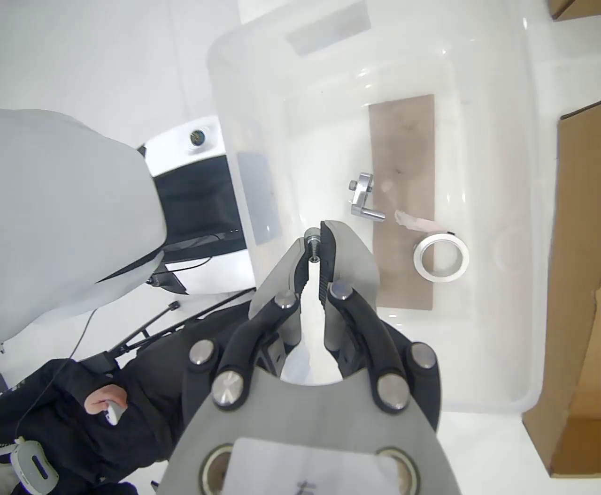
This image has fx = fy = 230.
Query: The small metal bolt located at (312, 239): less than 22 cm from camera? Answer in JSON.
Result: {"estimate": true}
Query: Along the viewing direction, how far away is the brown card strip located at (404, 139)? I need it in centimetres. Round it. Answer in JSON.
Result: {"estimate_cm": 22}
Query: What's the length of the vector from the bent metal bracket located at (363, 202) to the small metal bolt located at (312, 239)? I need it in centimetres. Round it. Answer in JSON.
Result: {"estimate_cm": 12}
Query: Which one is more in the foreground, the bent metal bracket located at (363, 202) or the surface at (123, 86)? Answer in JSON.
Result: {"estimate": "bent metal bracket located at (363, 202)"}
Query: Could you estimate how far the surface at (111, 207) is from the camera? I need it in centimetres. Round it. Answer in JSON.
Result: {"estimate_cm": 23}
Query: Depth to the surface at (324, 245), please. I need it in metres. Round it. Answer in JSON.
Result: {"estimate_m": 0.12}
